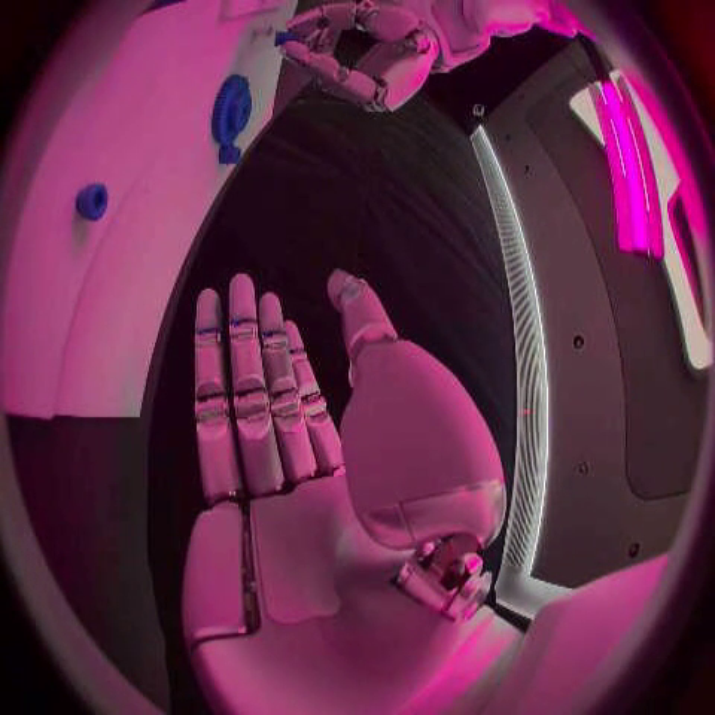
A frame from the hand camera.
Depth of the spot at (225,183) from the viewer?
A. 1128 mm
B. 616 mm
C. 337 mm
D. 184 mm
D
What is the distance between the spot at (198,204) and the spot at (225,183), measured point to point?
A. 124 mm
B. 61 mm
B
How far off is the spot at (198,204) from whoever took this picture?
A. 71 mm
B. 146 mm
B
